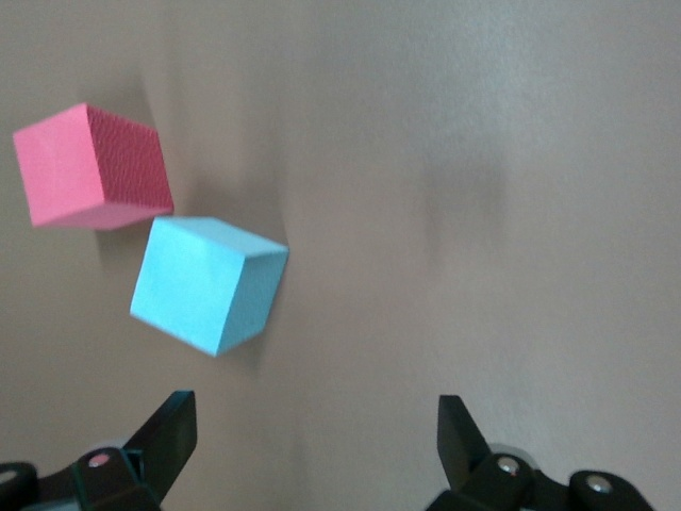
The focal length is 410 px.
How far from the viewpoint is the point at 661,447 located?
226 mm

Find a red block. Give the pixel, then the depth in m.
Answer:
(89,166), 0.237 m

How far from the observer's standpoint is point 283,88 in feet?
0.88

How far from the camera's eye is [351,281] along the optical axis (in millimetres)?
265

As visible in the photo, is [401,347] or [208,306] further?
[401,347]

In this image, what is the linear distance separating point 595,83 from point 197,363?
0.31m

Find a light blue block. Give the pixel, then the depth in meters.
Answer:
[209, 282], 0.225 meters

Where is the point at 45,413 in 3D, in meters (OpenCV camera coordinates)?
(-0.250, 0.128, 0.342)

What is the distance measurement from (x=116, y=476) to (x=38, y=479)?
0.075ft

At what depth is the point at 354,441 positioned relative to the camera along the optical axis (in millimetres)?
272

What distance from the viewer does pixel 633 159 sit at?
0.22 meters

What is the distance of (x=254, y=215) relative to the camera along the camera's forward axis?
0.916ft

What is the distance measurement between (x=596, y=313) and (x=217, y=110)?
0.881ft

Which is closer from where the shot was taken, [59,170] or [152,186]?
[59,170]

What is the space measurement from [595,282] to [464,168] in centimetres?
9.7

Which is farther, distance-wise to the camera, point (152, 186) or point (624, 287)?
point (152, 186)

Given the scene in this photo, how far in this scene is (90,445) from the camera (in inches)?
13.05

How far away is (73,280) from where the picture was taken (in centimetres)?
32.4

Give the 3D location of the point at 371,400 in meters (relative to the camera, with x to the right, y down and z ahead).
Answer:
(0.018, 0.091, 0.267)
